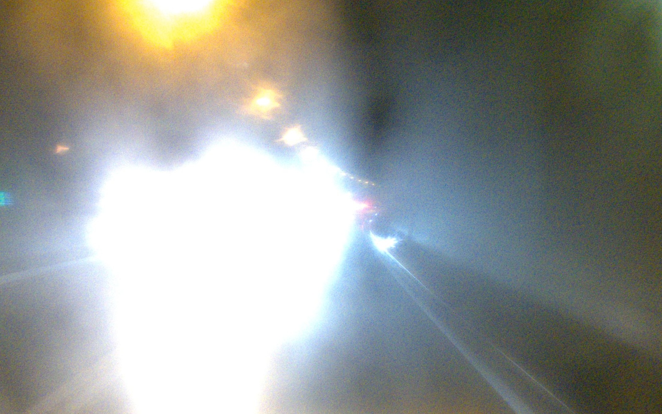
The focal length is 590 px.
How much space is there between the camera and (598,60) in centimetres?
688

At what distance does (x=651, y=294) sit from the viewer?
5.76 m

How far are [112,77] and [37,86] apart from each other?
126 inches

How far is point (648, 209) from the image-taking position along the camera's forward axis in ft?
19.6

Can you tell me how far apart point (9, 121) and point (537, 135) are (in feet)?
36.3

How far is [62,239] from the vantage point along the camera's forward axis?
611 inches

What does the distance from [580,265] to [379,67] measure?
31.9 ft

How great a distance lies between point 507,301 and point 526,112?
9.71 feet

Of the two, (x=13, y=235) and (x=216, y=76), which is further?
(x=216, y=76)

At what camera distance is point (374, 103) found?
2160 centimetres

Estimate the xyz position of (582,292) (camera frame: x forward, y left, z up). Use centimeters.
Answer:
(719, -308, -100)

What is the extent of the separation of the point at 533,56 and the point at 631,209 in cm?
327

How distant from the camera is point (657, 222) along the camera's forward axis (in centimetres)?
581

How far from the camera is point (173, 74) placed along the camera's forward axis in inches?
668

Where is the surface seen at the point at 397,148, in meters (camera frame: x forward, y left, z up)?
(28.35, -3.22, 2.70)

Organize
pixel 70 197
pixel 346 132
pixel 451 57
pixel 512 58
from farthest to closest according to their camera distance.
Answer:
1. pixel 346 132
2. pixel 70 197
3. pixel 451 57
4. pixel 512 58

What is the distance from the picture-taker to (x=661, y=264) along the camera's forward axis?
564 cm

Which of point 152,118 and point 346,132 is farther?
point 346,132

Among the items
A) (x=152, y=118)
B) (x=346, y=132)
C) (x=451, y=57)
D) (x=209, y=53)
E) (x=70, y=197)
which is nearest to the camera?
(x=451, y=57)

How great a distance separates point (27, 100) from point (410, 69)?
962 centimetres

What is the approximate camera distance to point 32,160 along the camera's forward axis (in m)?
14.2

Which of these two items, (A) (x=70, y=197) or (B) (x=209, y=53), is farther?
(A) (x=70, y=197)

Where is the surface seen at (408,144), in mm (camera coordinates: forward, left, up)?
(24278, -3193, 2455)
